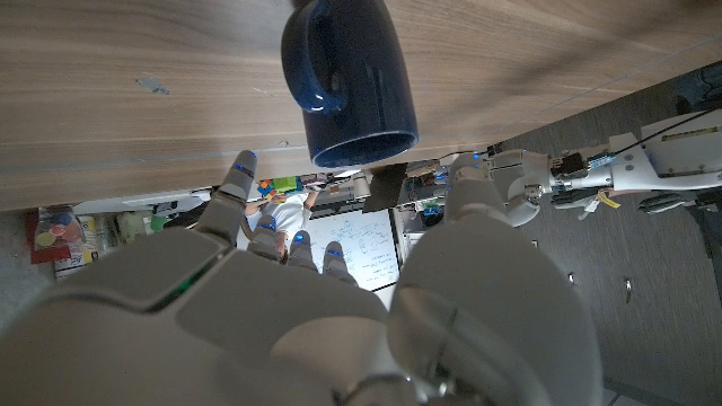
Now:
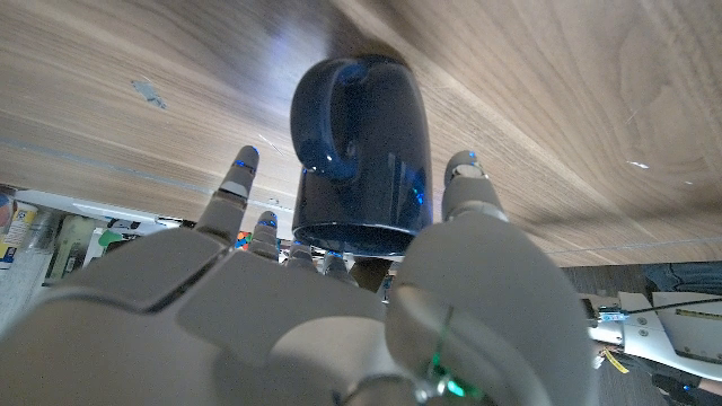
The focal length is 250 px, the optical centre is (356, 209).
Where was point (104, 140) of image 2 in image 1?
[129, 139]
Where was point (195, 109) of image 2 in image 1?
[194, 85]
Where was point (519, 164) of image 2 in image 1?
[498, 28]
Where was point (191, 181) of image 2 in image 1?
[209, 149]
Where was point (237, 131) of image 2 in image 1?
[234, 91]
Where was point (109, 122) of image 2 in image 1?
[129, 122]
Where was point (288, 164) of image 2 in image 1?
[287, 105]
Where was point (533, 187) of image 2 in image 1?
[519, 46]
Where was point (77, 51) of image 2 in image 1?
[88, 71]
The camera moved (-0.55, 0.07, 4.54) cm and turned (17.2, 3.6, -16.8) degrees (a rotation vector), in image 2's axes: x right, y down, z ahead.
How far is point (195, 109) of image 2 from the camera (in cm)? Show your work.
In image 1: (194, 85)
Lens distortion: small, but non-square pixels can throw off triangulation
Depth by eye: about 21.8 cm
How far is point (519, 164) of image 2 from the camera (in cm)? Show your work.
In image 1: (498, 28)
Lens distortion: small, but non-square pixels can throw off triangulation
Depth by eye: about 26.0 cm
